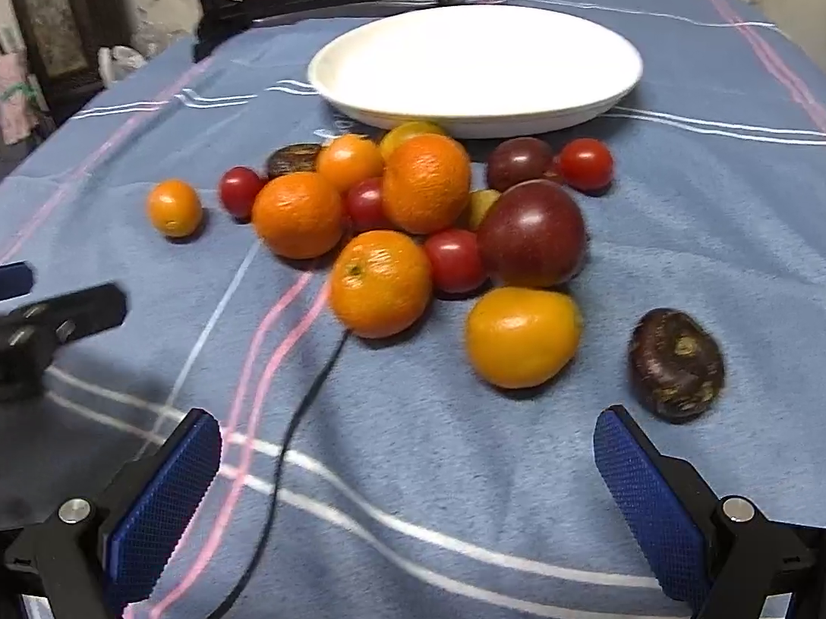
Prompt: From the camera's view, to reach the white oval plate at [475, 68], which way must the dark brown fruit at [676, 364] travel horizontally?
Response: Left.

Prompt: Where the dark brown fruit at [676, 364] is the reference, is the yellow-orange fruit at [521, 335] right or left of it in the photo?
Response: Left.

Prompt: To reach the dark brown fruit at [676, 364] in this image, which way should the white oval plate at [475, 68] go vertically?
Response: Down.

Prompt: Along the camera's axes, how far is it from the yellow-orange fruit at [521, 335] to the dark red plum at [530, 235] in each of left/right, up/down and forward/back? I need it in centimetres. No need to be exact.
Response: Right by 0 centimetres, then up by 3 centimetres, then forward by 0 centimetres.

